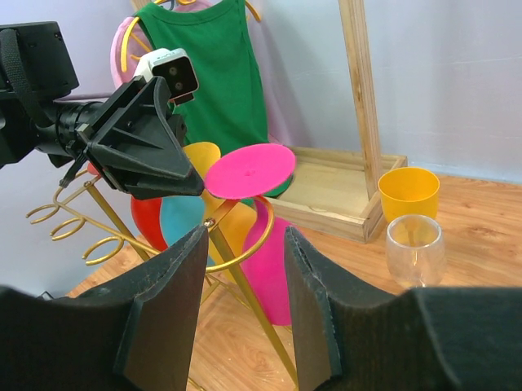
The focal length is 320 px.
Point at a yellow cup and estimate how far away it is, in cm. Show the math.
Pixel: (409, 189)
Edges: (381, 196), (438, 190)
Span in the image = √((438 - 381)² + (196 - 190)²) = 57 px
Real span ≈ 8.2 cm
Depth = focal length × real span / span in the image = 320 × 8.2 / 57 = 46.0 cm
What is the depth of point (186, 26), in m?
0.632
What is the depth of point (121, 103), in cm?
28.1
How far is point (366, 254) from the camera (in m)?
0.589
